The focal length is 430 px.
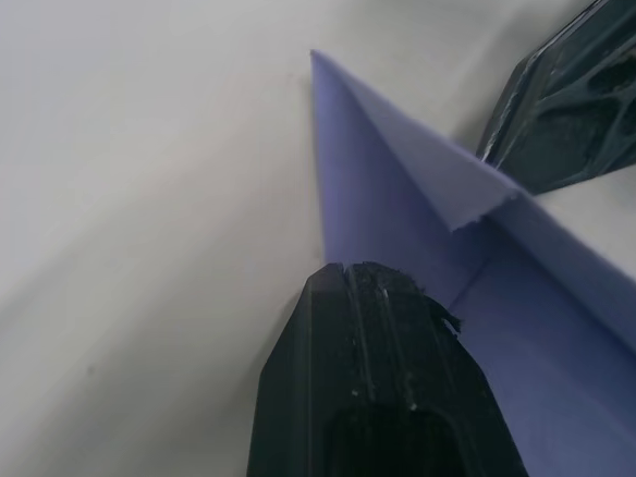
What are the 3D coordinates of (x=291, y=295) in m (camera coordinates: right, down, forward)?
(-0.006, 0.013, 0.095)

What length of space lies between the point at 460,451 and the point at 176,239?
69 millimetres

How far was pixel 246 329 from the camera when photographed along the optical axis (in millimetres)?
91

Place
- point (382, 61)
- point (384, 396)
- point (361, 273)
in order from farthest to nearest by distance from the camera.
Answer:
point (382, 61) > point (361, 273) > point (384, 396)

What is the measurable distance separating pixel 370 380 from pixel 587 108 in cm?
6.2

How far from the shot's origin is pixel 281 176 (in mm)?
102

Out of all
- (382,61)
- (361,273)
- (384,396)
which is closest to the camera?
(384,396)

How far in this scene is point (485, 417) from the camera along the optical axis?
5.7 cm

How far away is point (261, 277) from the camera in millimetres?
96

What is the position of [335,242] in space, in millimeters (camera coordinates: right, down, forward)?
(4, 1, 95)

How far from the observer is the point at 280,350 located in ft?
0.243

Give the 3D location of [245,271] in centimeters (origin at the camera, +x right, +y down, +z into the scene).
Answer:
(-1.6, 0.7, 9.5)

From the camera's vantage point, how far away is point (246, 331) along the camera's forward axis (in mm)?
91

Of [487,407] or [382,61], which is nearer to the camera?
[487,407]

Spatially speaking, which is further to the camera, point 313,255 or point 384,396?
point 313,255

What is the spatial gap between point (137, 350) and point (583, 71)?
0.099m

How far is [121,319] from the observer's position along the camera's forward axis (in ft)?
0.287

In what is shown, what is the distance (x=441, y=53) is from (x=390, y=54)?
0.54 inches

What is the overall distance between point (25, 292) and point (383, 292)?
2.88 inches

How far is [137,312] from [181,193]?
2.8 cm

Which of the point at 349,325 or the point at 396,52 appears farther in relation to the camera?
the point at 396,52

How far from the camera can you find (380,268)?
81 millimetres

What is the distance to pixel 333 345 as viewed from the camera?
6.1 cm
